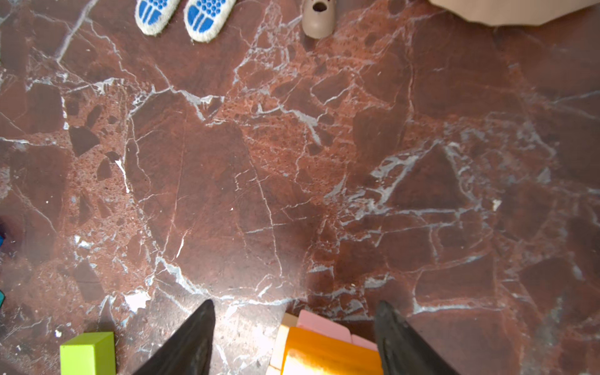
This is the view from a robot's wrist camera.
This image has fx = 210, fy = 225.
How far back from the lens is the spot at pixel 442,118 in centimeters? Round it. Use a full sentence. The spot at pixel 442,118 lies at roughly 13 centimetres from the camera.
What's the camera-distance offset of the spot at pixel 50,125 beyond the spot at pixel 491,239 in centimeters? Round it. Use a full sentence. Measured from the camera, the spot at pixel 50,125 sits behind the spot at pixel 491,239 by 6 centimetres.
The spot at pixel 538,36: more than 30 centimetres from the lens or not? No
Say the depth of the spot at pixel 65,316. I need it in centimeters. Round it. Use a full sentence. The distance between the camera and the spot at pixel 65,316 comes out to 17 centimetres.
